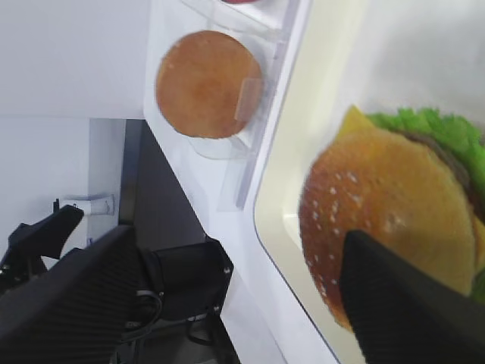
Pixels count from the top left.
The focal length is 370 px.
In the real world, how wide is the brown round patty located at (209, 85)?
93 millimeters
